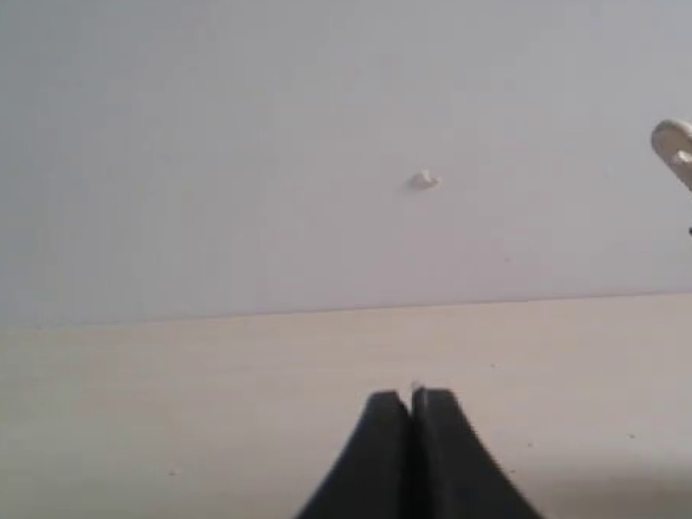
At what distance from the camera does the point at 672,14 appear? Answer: approximately 63.2 centimeters
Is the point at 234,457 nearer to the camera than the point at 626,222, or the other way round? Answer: the point at 234,457
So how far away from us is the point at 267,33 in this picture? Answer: approximately 60.6 centimeters
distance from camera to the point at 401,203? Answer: approximately 68.1 centimeters
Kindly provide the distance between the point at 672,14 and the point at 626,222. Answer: approximately 19.2 centimeters
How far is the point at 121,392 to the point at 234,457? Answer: approximately 12.6 centimeters
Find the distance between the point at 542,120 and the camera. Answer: approximately 66.1 centimeters
